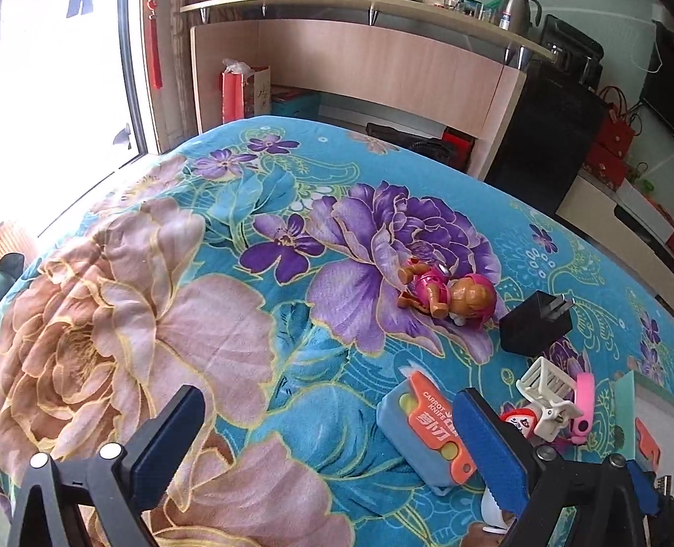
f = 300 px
how much deeper in the frame is point (398, 380) than point (308, 425)
I need it in inches. Digits only.
1.1
How far is point (333, 303) to point (90, 327) in inches? Digits only.
7.2
Estimate, in the real 3D scene, the distance from point (398, 380) to point (219, 513). I need it in inches. Digits only.
5.3
quick q: point (219, 513) under 10 inches from the cam? (yes/no)
yes
